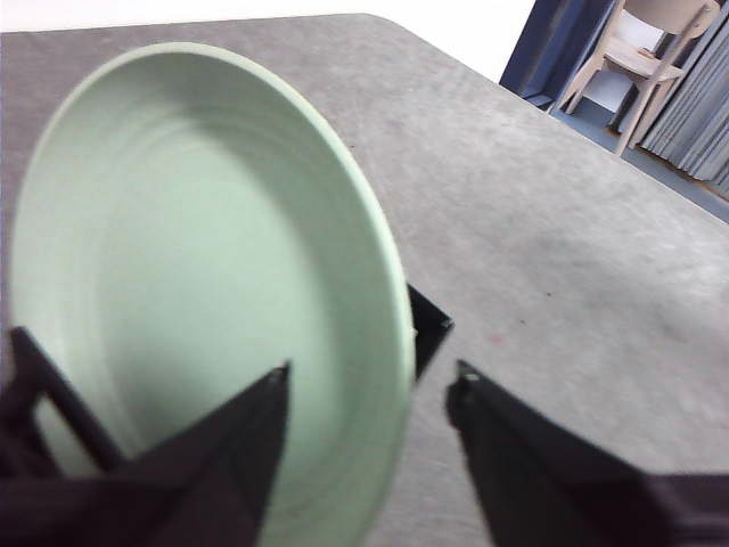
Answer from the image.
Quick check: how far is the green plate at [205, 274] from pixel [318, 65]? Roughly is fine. 511mm
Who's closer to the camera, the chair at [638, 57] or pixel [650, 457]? Pixel [650, 457]
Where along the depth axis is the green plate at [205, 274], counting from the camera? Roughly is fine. 226mm
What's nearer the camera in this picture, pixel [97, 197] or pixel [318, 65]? Pixel [97, 197]
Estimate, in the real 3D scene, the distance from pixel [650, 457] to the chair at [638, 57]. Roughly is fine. 2827mm
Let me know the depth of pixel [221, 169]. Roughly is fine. 213mm
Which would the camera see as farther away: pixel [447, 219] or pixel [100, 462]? Pixel [447, 219]
